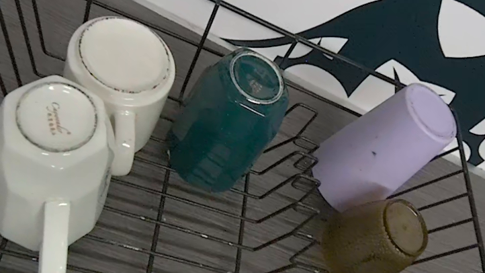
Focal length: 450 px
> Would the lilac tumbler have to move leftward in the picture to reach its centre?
Yes
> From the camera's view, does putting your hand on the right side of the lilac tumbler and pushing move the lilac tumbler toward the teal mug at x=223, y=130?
Yes
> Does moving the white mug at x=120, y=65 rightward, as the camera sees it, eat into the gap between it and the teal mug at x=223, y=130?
Yes
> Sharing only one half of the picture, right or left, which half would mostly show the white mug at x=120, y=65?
Left
